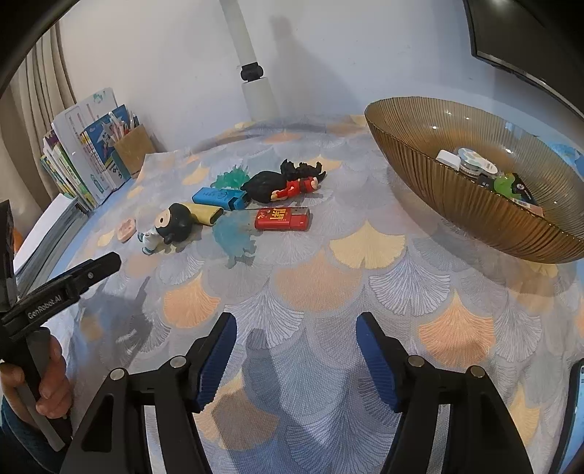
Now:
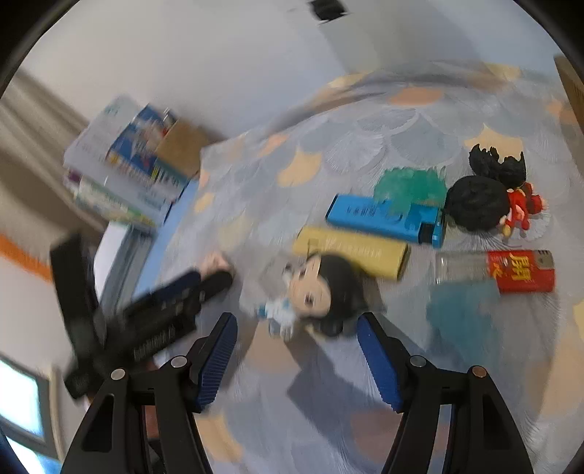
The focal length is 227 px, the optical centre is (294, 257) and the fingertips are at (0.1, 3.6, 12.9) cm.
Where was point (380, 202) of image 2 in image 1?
[219, 190]
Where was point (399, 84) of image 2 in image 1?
[277, 130]
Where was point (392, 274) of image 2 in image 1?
[207, 220]
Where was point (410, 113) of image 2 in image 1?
[268, 147]
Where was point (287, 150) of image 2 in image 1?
[194, 165]
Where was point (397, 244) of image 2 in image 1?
[216, 207]
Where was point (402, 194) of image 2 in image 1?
[230, 184]
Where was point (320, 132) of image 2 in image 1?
[215, 155]
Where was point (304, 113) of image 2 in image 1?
[213, 142]
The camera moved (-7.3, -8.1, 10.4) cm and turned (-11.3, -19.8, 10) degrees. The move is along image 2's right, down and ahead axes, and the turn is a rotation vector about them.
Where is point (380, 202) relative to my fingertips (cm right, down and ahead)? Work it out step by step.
In image 1: (219, 190)
Lens distortion: too large to triangulate
Estimated depth ≈ 13.4 cm
Right of the camera ≈ 5.5 cm
Down from the camera ≈ -3.5 cm
Offset = (right, down, depth) - fingertips = (5.5, -3.5, 13.4) - (0.1, 3.6, 12.9) = (5.4, -7.1, 0.5) cm
Between the fingers? no
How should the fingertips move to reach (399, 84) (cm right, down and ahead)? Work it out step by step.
In image 1: (277, 130)
Lens distortion: too large to triangulate
Estimated depth ≈ 15.8 cm
Right of the camera ≈ 10.5 cm
Down from the camera ≈ -17.4 cm
Offset = (right, down, depth) - fingertips = (10.5, -17.4, 15.8) - (0.1, 3.6, 12.9) = (10.4, -21.0, 2.9) cm
Between the fingers? no
